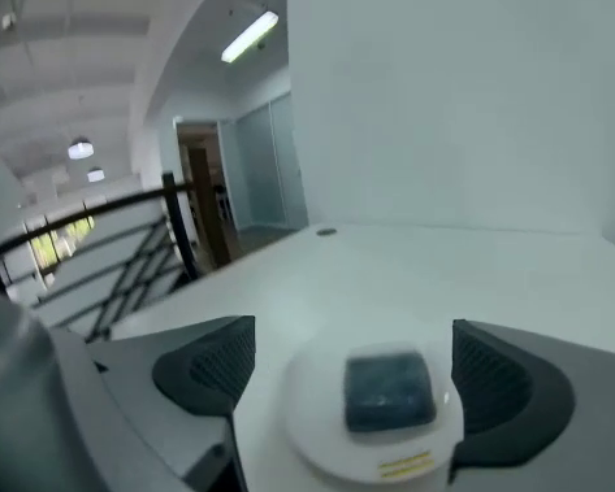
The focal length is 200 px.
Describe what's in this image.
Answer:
A gripper's two fingers are around a round white object with a dark square on it, over a white surface, with a railing, a doorway and ceiling lights in the background.
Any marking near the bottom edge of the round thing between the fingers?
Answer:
Yes, there are small yellow markings on its lower right edge.
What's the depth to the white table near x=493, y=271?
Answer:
225 mm.
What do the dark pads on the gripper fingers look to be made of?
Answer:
Black rubber or plastic
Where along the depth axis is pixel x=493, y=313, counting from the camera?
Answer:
164 mm.
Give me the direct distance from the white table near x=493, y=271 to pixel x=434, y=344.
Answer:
183 mm.
